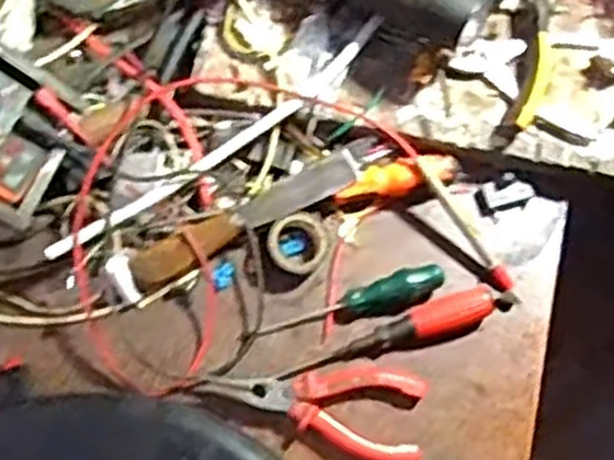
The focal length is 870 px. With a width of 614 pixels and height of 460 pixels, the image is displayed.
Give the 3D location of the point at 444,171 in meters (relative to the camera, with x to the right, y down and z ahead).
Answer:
(0.097, -0.042, 0.615)

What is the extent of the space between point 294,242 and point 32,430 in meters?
0.220

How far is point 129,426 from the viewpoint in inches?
18.26

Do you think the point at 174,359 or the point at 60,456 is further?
the point at 174,359

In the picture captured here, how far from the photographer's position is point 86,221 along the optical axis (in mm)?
590

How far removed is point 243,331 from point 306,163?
5.01 inches

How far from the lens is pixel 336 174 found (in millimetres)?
594

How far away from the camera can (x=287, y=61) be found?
0.611 metres

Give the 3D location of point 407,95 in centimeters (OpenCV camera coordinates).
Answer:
(7.1, -9.5, 61.3)

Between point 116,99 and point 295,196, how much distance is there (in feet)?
0.502

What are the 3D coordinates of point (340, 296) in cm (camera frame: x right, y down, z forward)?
(2.3, 4.5, 59.9)

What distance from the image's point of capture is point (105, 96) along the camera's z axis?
627mm

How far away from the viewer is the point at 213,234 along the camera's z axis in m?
0.588

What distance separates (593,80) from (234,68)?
0.840ft

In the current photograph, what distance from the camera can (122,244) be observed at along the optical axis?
0.587 m

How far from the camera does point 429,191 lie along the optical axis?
0.604 meters

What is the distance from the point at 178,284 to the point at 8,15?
22.7cm

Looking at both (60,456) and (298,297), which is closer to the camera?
(60,456)

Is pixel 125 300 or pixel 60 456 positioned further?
pixel 125 300

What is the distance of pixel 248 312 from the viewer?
59.3 centimetres

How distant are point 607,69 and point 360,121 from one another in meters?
0.177
